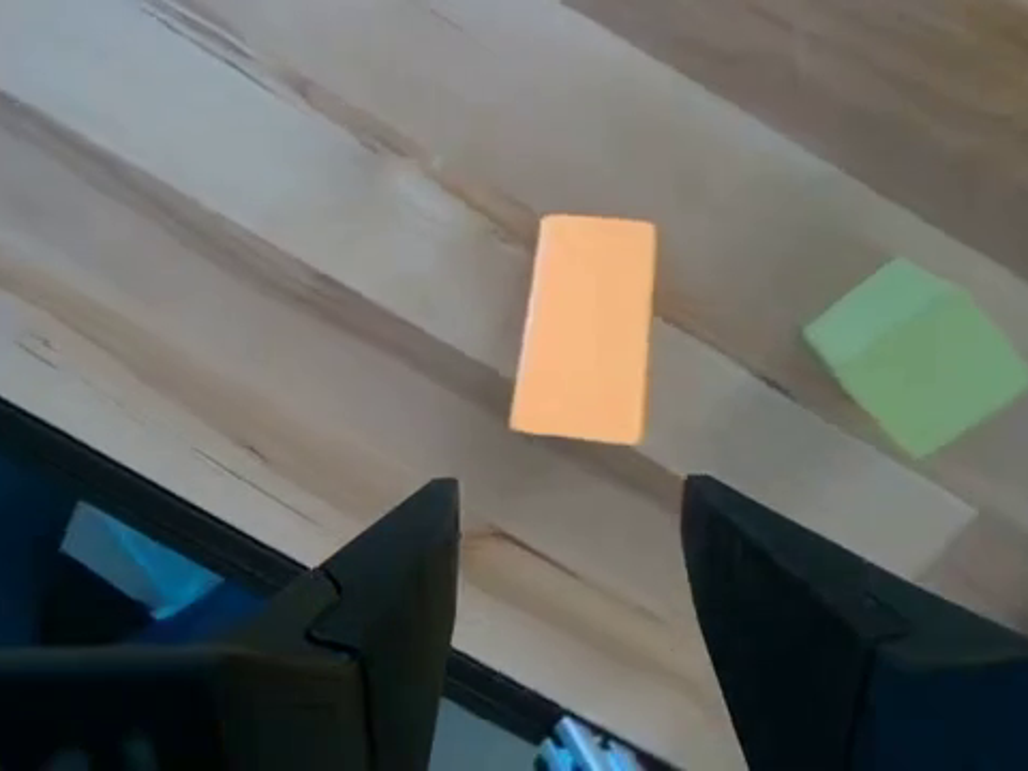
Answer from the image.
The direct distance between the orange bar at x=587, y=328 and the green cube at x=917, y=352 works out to 2.8 inches.
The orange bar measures 1.1 inches across.
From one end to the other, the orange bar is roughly 2.0 inches.
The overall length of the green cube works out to 1.7 inches.
